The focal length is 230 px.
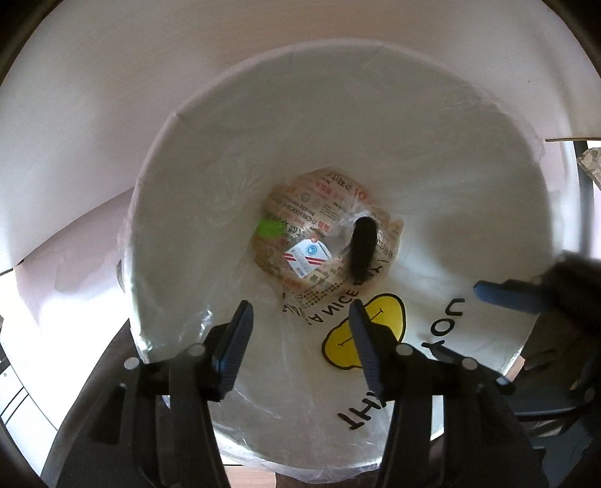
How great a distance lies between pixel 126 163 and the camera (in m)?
0.212

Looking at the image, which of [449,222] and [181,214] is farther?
[449,222]

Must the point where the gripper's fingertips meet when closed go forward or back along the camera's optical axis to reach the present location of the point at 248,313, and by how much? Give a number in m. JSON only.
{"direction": "back", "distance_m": 0.019}

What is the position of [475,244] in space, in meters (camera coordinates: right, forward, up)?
(0.157, 0.168, 0.005)

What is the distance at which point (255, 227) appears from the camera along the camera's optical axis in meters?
0.296

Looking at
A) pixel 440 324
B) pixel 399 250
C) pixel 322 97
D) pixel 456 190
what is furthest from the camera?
pixel 399 250

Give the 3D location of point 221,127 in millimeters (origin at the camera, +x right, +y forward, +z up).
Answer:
(-31, 75, 47)

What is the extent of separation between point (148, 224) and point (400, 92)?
120 mm

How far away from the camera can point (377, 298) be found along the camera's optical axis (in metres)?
0.270

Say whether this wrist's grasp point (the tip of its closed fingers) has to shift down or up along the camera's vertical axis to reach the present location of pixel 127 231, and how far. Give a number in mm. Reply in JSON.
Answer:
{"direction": "up", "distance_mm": 41}

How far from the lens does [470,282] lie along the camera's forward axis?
17.6cm

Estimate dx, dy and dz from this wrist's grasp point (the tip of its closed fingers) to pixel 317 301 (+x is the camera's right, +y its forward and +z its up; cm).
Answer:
(1.9, 19.0, -3.9)

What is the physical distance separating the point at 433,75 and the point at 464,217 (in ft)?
0.484

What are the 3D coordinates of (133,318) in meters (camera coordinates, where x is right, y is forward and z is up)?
(-0.065, 0.068, -0.026)

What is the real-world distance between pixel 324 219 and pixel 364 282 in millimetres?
113

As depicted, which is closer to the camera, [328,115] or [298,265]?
[328,115]

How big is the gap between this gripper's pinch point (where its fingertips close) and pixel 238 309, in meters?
0.040

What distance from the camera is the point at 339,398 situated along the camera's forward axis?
0.175 meters

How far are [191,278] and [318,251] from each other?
0.220m

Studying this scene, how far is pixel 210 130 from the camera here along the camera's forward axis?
0.072 m

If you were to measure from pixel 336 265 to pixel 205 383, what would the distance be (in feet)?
0.958

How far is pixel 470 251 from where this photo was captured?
0.580 ft

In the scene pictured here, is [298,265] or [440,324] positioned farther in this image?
[298,265]

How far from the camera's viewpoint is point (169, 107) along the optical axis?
181 mm

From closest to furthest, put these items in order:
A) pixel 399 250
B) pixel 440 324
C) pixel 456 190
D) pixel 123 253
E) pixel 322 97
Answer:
pixel 123 253 < pixel 322 97 < pixel 456 190 < pixel 440 324 < pixel 399 250

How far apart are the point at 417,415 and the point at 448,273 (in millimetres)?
203

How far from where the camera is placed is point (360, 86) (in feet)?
0.261
